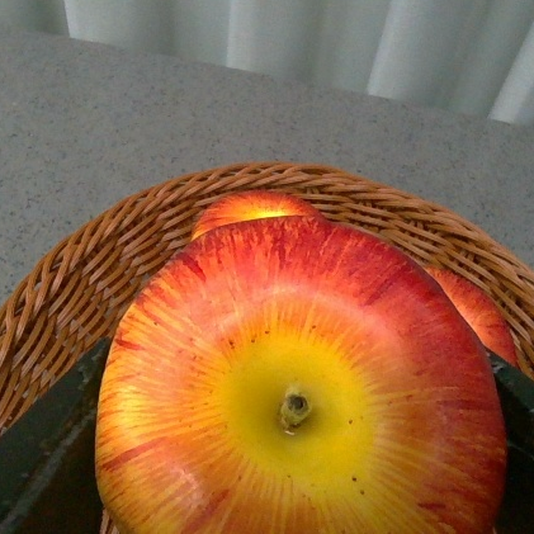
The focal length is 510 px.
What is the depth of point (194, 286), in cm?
7.5
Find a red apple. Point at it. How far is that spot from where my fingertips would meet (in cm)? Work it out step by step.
Where the fingertips would meet: pixel (274, 343), depth ≈ 10.2 cm
Red apple: pixel (258, 203), depth ≈ 23.3 cm
Forward = object depth - fingertip depth = 23.3 - 10.2 = 13.1 cm
Right of the fingertips ≈ 0.4 cm
Down from the fingertips ≈ -3.7 cm
Total distance = sqrt(forward^2 + right^2 + down^2) = sqrt(13.1^2 + 0.4^2 + (-3.7)^2) = 13.6 cm
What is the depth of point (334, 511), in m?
0.063
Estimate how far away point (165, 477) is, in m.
0.065
